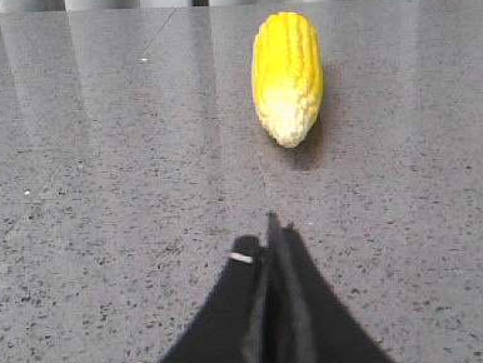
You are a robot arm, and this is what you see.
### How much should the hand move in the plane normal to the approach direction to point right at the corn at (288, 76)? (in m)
The gripper should go 0.013 meters right and 0.039 meters down.

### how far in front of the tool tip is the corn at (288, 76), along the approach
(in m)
0.256 meters in the pointing direction.

